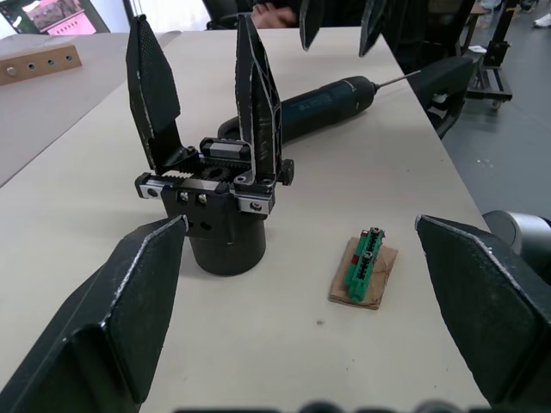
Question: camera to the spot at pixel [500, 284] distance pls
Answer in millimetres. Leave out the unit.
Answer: 65

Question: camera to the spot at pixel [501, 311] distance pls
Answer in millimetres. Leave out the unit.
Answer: 65

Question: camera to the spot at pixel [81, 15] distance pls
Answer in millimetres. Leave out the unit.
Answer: 1000

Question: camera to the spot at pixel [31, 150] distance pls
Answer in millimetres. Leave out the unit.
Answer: 338

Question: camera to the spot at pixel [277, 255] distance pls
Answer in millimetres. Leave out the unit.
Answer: 215

